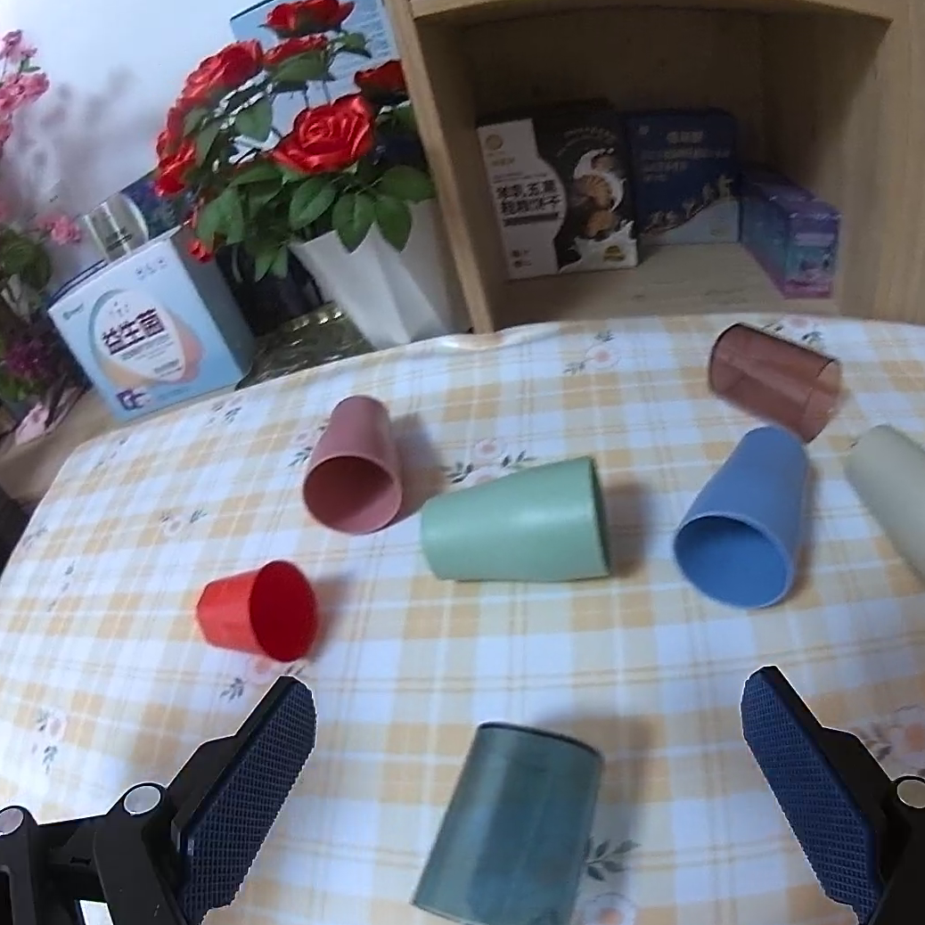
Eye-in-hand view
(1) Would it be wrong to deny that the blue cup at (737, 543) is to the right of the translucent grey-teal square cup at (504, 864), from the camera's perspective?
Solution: Yes
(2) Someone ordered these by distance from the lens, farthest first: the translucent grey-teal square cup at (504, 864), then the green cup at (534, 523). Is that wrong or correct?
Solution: Wrong
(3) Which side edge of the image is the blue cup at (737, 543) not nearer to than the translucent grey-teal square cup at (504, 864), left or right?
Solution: Left
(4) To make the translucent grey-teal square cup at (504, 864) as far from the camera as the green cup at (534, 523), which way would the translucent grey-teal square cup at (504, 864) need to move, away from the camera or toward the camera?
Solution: Away from the camera
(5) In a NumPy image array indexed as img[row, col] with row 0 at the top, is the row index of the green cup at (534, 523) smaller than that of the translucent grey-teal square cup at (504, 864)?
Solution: Yes
